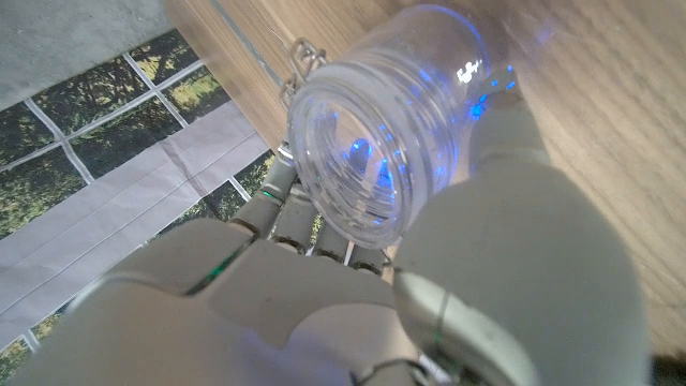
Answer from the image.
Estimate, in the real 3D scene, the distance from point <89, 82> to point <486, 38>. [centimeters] ~76.5 cm
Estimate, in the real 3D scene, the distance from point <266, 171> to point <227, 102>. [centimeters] ~18.9 cm
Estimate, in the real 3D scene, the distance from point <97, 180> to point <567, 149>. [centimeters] ~70.4 cm
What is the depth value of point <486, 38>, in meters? ~0.135 m
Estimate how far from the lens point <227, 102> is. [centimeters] ~58.5 cm
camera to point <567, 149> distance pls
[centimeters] ~13.7 cm
